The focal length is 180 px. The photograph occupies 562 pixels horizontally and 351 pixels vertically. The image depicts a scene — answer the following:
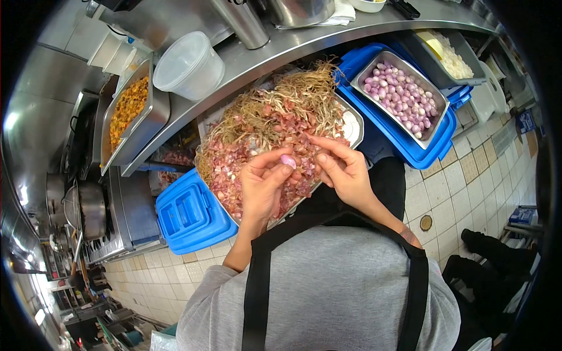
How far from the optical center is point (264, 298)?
18.0cm

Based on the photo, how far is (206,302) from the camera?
19.1 cm

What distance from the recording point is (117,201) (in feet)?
1.966

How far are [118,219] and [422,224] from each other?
1.696m

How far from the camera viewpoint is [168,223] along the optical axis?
2.406 feet

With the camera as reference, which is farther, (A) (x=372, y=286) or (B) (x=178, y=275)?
(B) (x=178, y=275)

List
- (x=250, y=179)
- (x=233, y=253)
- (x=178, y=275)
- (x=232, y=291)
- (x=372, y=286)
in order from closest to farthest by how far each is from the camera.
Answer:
(x=372, y=286) < (x=232, y=291) < (x=250, y=179) < (x=233, y=253) < (x=178, y=275)

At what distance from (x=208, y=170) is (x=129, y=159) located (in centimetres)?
27.2

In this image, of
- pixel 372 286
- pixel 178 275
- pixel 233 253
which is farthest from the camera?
pixel 178 275

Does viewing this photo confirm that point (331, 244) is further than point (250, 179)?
No

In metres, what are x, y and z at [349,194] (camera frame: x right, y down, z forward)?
(0.107, 0.016, 0.243)

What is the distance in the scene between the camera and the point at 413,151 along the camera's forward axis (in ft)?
1.515

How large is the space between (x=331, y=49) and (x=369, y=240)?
828 millimetres

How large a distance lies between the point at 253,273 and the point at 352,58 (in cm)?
72.1

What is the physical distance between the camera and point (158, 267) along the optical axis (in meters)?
1.588

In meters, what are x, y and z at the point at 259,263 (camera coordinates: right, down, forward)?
(-0.020, 0.108, 0.225)

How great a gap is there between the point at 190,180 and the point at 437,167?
1430mm

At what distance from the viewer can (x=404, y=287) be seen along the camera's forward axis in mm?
148

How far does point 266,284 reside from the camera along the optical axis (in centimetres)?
19.7

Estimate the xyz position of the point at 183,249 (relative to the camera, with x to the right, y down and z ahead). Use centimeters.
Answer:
(-42.4, 30.9, 72.1)

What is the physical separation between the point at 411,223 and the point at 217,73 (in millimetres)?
1256

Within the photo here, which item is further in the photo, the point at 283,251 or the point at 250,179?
the point at 250,179

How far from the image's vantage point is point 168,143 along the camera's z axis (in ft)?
4.231
